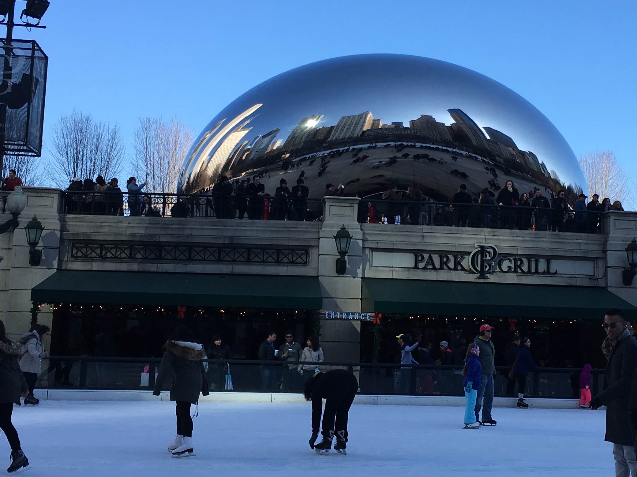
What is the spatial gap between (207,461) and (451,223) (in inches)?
753

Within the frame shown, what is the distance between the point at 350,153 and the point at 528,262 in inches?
260

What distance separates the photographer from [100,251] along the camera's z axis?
94.4 feet

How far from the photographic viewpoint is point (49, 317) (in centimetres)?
2879

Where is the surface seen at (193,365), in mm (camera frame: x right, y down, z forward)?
(-1419, 1456, 11934)

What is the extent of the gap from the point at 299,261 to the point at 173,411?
31.6ft

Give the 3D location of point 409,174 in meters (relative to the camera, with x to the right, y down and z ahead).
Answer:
(2.78, -1.96, 30.88)

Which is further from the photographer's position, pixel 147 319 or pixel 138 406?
pixel 147 319

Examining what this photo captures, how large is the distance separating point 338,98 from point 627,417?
26142 millimetres

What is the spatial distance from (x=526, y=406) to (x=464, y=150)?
11.1 m

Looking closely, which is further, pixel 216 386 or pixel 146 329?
pixel 146 329

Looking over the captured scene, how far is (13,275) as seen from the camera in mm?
28067

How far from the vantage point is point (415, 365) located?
23.2 m

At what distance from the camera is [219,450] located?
1239 centimetres

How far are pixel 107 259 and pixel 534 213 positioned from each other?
12.1 m

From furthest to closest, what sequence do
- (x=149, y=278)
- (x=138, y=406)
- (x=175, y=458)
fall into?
(x=149, y=278), (x=138, y=406), (x=175, y=458)

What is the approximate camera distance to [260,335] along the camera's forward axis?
28937 millimetres

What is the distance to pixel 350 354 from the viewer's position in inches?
1085

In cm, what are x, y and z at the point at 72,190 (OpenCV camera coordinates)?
(-692, -136, 2949)

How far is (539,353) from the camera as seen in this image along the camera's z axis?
29132 millimetres

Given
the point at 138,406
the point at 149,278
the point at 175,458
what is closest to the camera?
the point at 175,458

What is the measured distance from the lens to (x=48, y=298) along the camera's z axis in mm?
26777

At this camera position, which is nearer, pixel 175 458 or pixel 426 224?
pixel 175 458
